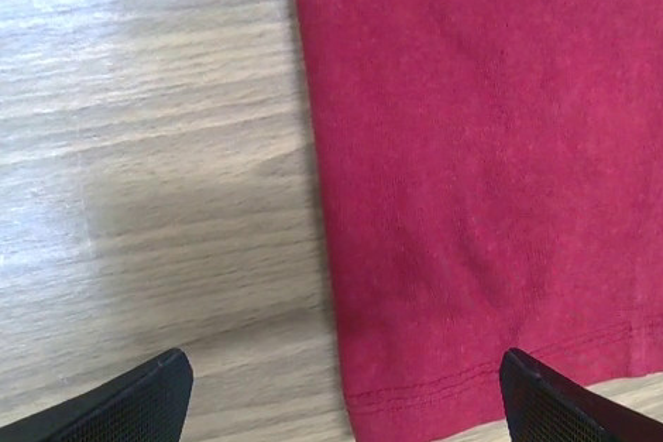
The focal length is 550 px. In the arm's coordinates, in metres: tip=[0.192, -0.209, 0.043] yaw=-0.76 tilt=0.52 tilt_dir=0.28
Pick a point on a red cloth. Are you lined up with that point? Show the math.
Red cloth: pixel (563, 137)
Spot straight below the gripper: (317, 311)
Error right in the image ≈ 0.078 m
Error up in the image ≈ 0.051 m
Image right, in the arm's axes = (cos(yaw), sin(yaw)) = (cos(-0.76), sin(-0.76)) = (0.725, -0.689)
Image up, in the arm's axes = (-sin(yaw), cos(yaw)) = (0.689, 0.725)
Move = error right × image right + error up × image up = 0.078 × (0.725, -0.689) + 0.051 × (0.689, 0.725) = (0.092, -0.017) m
Goal = tip + move = (0.192, -0.209) + (0.092, -0.017) = (0.284, -0.226) m
Distance to move = √(0.092² + (-0.017)²) = 0.094 m
Lined up (within 0.02 m)? 0.094 ≥ 0.02, so no
